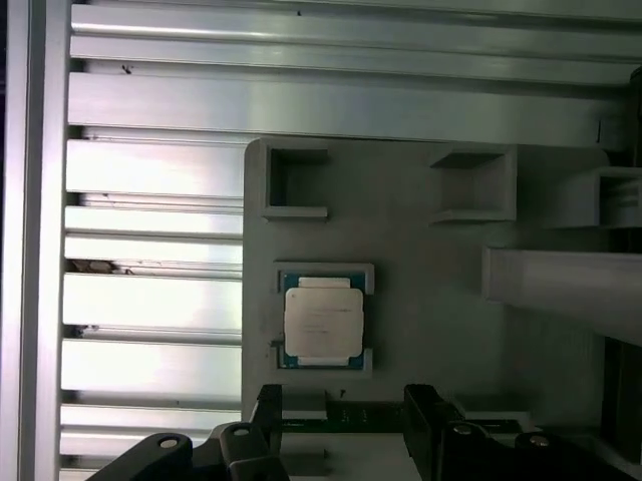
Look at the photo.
Estimate the distance between the camera and the point at (173, 306). The depth is 23.7 centimeters.
The point at (558, 40) — depth? Roughly 23.8 centimeters from the viewpoint.
camera to the point at (252, 401) distance pls Its depth is about 23.3 centimeters.
How far back from the lens is the point at (231, 364)? About 23.8 centimeters from the camera.
From the camera, how far is the point at (440, 186)? I'd say 23.1 centimeters.
